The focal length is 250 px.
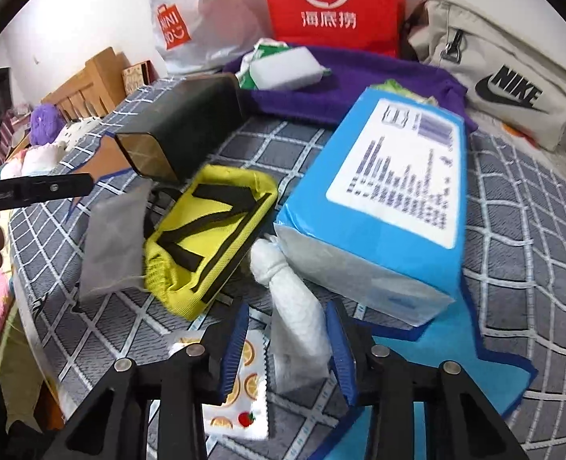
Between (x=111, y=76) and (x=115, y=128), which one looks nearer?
(x=115, y=128)

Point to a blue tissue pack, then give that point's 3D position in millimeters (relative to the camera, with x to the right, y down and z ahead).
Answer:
(386, 205), at (46, -11, 103)

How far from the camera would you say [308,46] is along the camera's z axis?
0.332 metres

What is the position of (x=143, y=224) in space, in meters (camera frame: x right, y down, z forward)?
(-0.114, -0.006, 0.179)

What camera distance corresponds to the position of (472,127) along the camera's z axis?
0.170 m

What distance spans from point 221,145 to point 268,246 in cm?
15.5

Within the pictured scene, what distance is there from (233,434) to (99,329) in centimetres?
12.8

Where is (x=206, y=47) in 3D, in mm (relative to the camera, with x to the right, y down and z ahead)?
(-144, -344, 351)

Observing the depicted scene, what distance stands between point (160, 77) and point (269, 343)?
930 millimetres

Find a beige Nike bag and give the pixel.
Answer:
(497, 74)

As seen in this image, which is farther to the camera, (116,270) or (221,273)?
(116,270)

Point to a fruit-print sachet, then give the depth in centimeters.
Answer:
(238, 401), 10.8 centimeters

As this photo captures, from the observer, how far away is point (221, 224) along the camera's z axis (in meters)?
0.147

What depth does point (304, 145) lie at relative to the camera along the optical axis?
8.71 inches

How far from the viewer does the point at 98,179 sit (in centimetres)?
24.9

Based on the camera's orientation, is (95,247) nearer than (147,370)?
No

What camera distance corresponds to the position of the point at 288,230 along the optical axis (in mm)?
109

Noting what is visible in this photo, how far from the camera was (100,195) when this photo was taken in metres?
0.228

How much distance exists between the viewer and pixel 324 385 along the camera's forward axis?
0.109 metres

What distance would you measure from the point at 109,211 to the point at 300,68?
26.9 centimetres
